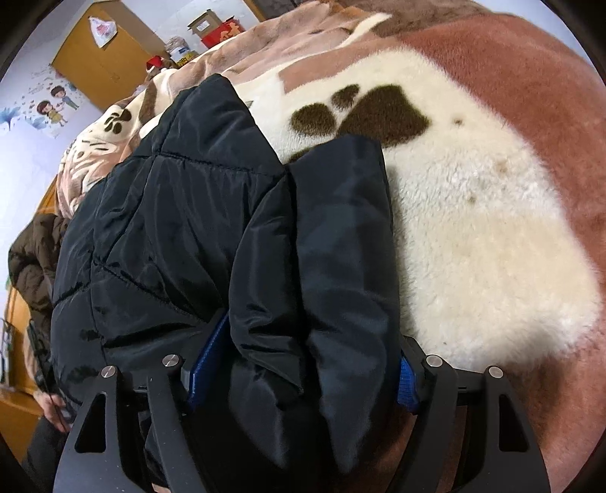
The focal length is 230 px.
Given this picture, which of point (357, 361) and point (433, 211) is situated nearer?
point (357, 361)

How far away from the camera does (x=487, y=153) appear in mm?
85

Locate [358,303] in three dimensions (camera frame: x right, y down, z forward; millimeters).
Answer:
(21, 18, 83)

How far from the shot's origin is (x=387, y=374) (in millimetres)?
72

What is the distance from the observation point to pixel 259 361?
8.7cm

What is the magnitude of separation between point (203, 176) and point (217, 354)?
0.103 metres

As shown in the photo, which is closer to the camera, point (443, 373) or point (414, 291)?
point (443, 373)

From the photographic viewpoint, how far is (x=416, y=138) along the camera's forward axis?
11.5 cm

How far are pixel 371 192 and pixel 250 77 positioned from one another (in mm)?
377

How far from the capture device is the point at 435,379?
60 mm

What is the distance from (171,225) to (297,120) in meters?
0.141

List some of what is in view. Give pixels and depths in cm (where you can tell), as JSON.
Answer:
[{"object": "wooden cupboard", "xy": [106, 57]}, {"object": "brown jacket", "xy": [34, 250]}, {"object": "blanket", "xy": [473, 235], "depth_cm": 8.5}]

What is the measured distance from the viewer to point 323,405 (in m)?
0.077

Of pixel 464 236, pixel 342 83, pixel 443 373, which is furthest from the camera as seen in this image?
pixel 342 83

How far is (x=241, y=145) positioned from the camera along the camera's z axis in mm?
122

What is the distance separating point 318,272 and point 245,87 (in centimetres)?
35.8

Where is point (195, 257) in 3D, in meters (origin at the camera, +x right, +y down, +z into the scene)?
(-0.062, 0.002, 0.126)

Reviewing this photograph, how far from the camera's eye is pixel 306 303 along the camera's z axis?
9.6 cm
